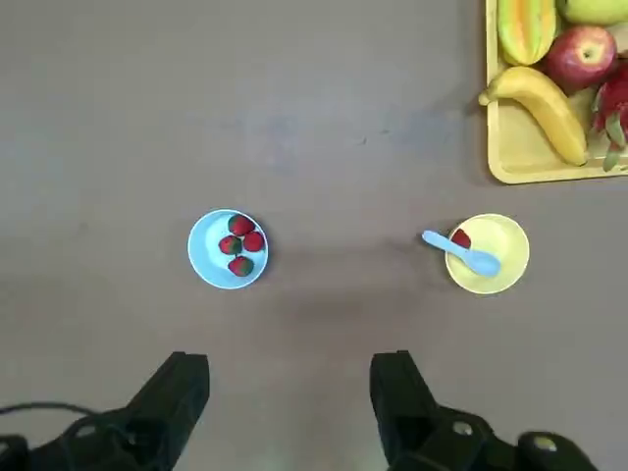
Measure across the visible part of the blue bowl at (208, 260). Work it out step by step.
True span ≈ 12.0 cm
Edge pixels: (227, 209), (227, 288)
Span in the image = 288 - 209 = 79 px
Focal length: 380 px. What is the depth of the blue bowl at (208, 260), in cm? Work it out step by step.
Distance from the camera = focal length × true span / span in the image = 380 × 12.0 / 79 = 57.7 cm
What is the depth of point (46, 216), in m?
0.61
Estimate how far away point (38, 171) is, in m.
0.60
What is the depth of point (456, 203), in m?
0.58
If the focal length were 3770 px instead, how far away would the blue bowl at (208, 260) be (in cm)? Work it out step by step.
Distance from the camera = focal length × true span / span in the image = 3770 × 12.0 / 79 = 572.7 cm
